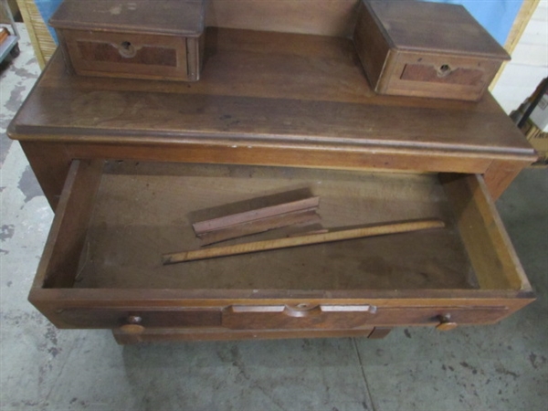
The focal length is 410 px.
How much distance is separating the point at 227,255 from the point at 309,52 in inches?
21.4

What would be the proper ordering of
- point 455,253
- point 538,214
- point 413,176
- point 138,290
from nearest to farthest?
point 138,290
point 455,253
point 413,176
point 538,214

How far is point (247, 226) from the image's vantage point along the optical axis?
38.5 inches

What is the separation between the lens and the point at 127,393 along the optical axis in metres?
1.03

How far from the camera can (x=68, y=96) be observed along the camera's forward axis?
80cm

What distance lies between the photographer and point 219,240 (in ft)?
3.11

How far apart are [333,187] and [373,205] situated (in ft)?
0.37

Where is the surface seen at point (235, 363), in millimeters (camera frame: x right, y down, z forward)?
(-106, 431, 1110)

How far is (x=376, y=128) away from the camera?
2.77 feet

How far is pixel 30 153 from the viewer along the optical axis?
0.80m

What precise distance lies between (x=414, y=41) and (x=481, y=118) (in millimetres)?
229

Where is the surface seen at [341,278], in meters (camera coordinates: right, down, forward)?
(0.15, 0.17, 0.92)

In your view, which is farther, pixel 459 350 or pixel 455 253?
pixel 459 350

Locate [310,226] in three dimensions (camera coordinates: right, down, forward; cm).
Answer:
(9, 5, 101)

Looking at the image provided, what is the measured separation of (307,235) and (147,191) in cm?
41

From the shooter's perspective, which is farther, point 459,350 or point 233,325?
point 459,350

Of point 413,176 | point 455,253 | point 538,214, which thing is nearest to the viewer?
point 455,253

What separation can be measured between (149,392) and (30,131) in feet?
2.27

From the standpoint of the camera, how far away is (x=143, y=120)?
2.57ft

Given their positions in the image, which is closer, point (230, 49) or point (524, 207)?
point (230, 49)

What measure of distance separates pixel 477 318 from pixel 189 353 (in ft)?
2.39

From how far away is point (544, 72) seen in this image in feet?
4.82

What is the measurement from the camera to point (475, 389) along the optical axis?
1.12 metres
